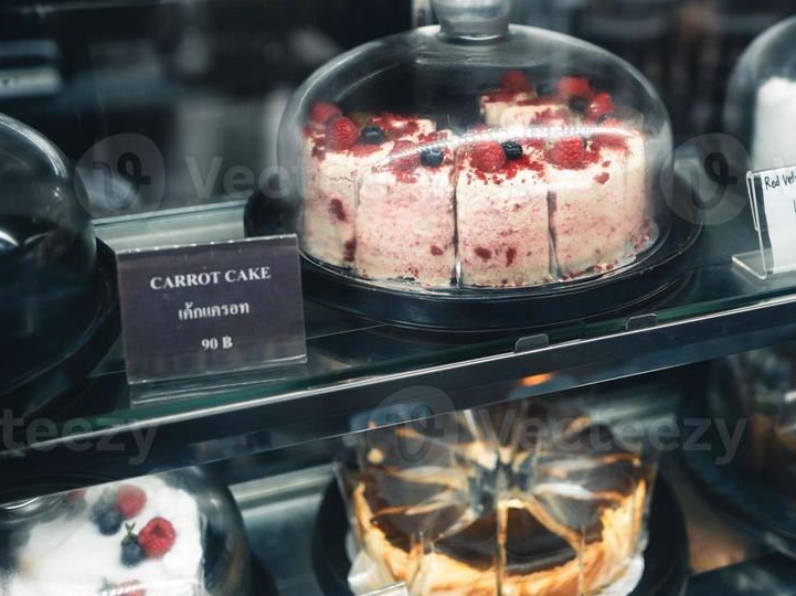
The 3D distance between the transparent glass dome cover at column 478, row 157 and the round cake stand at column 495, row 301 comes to 10cm.
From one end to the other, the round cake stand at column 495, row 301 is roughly 28cm.
